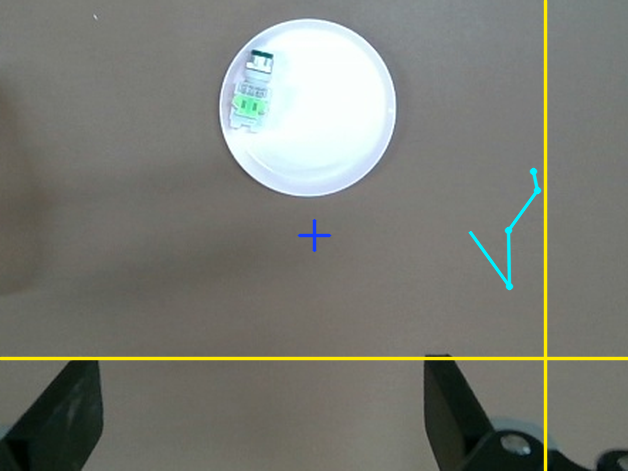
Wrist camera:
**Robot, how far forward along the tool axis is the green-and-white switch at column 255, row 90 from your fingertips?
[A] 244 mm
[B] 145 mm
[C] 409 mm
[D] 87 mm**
[C] 409 mm

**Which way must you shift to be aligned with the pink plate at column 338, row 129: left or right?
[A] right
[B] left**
[A] right

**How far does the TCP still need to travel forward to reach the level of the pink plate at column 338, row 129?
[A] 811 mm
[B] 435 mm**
[B] 435 mm

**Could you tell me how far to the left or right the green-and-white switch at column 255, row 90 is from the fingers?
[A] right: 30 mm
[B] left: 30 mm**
[B] left: 30 mm

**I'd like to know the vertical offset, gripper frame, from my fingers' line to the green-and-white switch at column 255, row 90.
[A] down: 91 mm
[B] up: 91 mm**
[B] up: 91 mm

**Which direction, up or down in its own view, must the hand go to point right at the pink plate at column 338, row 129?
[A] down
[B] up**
[B] up

